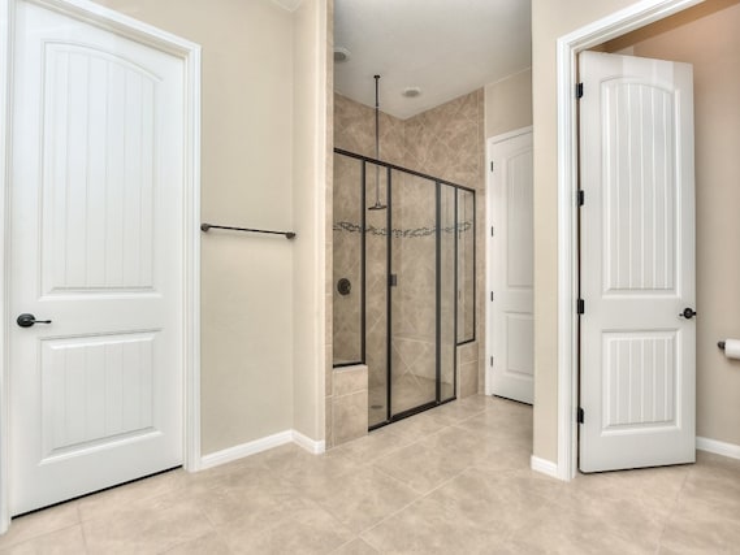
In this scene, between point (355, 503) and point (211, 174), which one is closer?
point (355, 503)

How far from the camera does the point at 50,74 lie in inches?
73.0

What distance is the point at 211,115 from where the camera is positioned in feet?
7.55

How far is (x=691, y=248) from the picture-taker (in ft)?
7.69

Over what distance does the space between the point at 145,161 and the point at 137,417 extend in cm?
136

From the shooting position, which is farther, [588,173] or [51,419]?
[588,173]

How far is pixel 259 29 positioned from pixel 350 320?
76.4 inches

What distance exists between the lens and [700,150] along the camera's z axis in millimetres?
2551

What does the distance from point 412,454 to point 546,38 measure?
251 cm

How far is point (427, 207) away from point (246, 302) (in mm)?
1743

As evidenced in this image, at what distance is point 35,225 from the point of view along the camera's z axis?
5.97ft

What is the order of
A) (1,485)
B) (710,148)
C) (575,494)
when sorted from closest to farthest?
(1,485)
(575,494)
(710,148)

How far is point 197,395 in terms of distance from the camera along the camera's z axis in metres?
2.24

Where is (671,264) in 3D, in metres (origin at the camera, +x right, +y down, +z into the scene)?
(1.71, -0.07, 2.33)

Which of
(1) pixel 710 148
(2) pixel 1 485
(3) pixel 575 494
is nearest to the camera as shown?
(2) pixel 1 485

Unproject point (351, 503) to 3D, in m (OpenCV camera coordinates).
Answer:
(-0.09, 1.08, 1.94)

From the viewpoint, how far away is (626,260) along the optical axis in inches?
89.8

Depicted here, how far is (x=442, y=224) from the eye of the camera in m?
3.52

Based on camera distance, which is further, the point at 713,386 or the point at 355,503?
the point at 713,386

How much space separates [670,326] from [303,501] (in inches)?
87.2

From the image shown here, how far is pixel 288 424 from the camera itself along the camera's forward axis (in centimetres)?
266

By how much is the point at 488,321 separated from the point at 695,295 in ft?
5.27

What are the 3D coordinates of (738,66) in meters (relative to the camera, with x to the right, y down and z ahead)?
(2.17, -1.24, 2.43)
